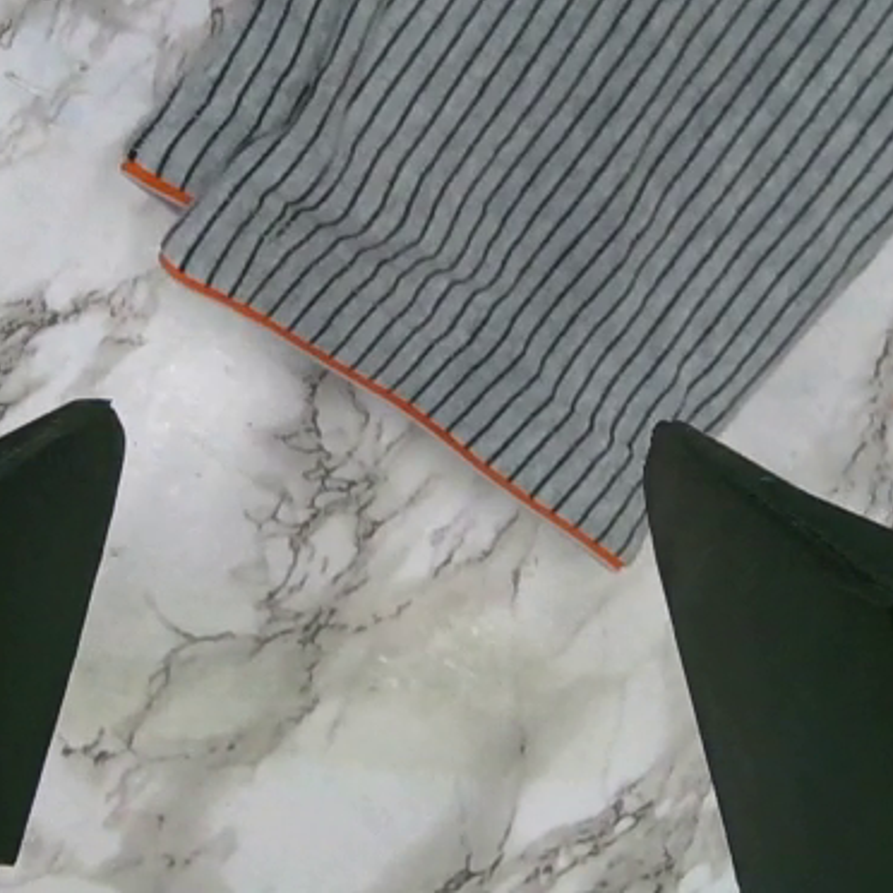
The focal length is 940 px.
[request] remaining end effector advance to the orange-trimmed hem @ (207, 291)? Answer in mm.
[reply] About 83 millimeters
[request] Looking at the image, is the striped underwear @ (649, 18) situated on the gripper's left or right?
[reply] Right
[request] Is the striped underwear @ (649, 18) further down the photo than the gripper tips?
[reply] No
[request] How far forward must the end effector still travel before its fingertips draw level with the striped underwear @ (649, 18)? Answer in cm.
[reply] About 13.2 centimeters
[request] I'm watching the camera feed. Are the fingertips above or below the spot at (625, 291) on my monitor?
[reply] Below
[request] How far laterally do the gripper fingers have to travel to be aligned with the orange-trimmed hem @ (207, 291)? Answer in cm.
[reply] 4.4 centimeters left
